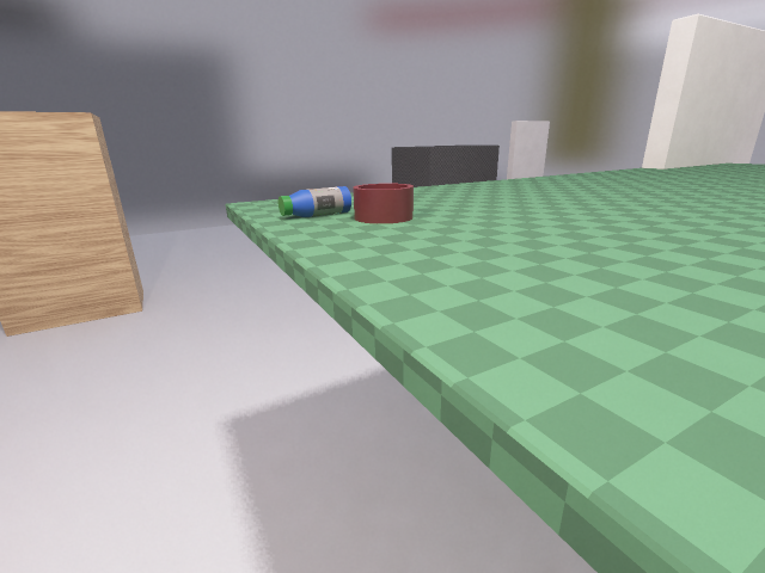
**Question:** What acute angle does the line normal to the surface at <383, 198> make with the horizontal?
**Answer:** Approximately 0 deg

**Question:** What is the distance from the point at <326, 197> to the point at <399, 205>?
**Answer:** Approximately 12.7 cm

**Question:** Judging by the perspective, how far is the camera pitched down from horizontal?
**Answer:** Approximately 21 deg

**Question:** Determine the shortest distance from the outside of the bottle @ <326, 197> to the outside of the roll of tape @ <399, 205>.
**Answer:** Approximately 2.1 cm

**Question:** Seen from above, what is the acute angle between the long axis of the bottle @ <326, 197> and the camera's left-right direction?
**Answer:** Approximately 32 deg

